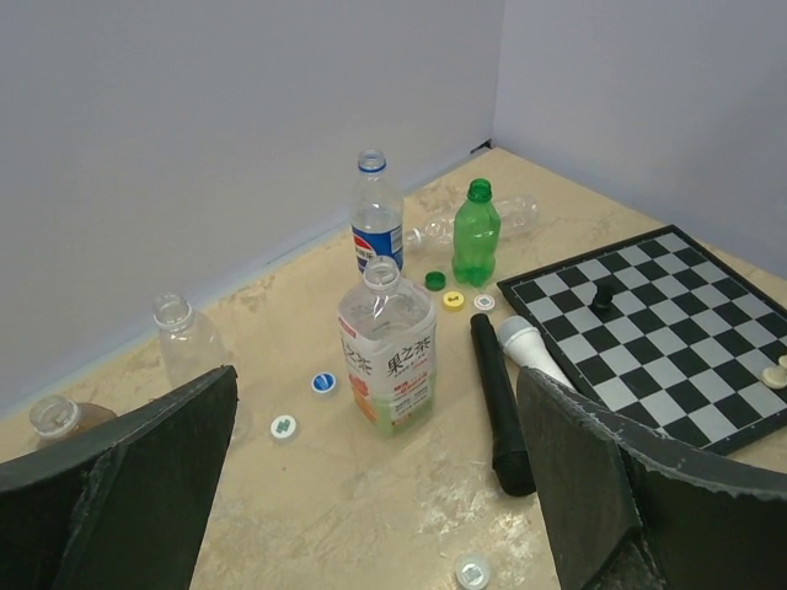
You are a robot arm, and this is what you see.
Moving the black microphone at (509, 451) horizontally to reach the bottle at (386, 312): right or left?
left

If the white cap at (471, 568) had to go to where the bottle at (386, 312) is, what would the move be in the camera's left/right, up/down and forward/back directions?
left 8 cm / up 24 cm / back 2 cm

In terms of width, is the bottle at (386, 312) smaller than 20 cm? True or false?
true

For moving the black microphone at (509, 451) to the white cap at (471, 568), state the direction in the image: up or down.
down

